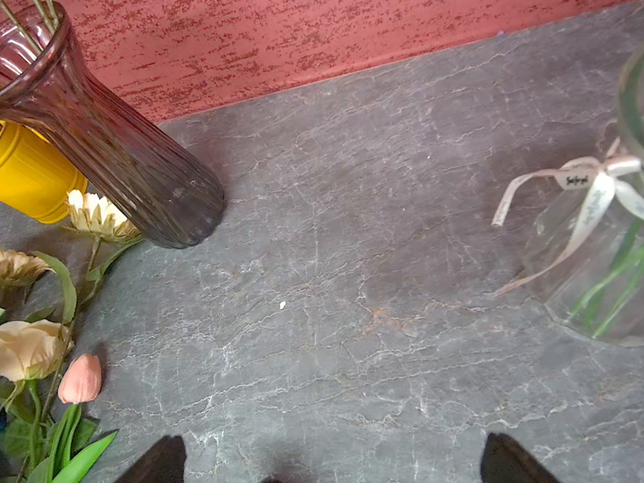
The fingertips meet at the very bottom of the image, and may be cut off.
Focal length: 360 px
which direction should the robot hand go, and how much, to face the ribbon tag at (x=583, y=172) straight on
1: left by 13.5 cm and up by 3.9 cm
2: right by 13.5 cm and up by 3.9 cm
3: left by 13.5 cm and down by 3.9 cm
4: right by 13.5 cm and down by 3.9 cm
-> 2
Along the gripper's pointing direction, how far is the fingertip plane from the pink tulip at (x=82, y=379)?
1: 20.0 cm
2: 38.5 cm
3: 5.4 cm
4: 10.4 cm
-> 1
From this vantage point, how far off is the ribbon tag at (x=583, y=172)?
1: 76.0 cm
2: 19.1 cm
3: 38.1 cm
-> 2
